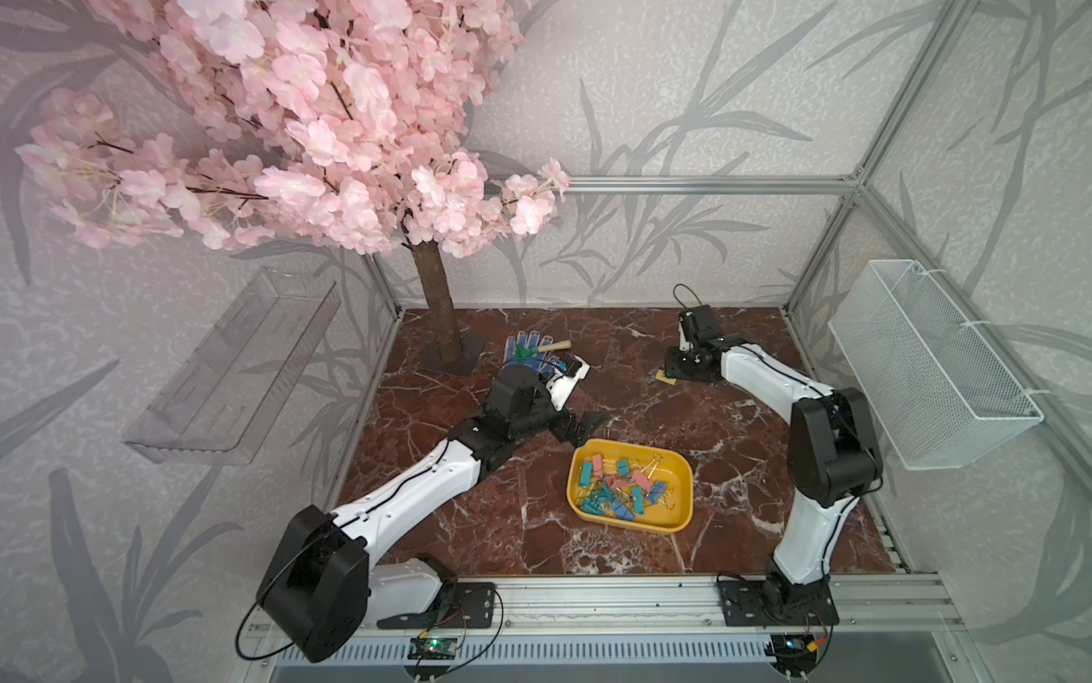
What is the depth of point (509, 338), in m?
1.156
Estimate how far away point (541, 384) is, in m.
0.745
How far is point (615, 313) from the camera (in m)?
1.224
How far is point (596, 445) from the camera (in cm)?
88.7
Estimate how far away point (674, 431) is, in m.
0.982
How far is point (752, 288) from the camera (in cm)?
124.1
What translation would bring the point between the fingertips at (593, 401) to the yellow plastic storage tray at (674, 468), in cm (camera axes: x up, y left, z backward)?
-15.9, -18.0, -11.4
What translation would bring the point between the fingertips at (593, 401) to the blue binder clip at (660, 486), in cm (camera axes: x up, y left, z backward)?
-19.1, -14.4, -8.9
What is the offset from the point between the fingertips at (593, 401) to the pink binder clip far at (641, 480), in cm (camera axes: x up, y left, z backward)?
-17.5, -10.4, -8.2
